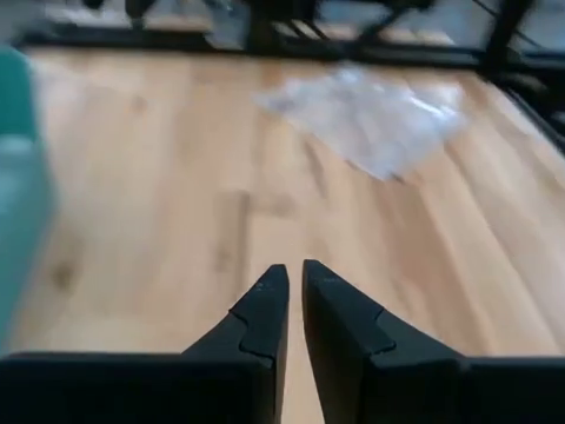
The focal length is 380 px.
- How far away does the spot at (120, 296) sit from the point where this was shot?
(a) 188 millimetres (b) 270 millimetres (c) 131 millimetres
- b
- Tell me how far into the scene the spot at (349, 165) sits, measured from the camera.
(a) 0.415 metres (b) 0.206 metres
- a
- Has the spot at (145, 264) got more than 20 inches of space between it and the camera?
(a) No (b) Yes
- a
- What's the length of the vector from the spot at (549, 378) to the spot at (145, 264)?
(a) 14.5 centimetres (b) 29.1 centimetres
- b
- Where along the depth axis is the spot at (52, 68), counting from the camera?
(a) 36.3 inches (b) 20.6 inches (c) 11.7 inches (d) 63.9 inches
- b
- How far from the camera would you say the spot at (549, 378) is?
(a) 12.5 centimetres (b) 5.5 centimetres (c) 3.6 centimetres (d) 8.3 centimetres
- c
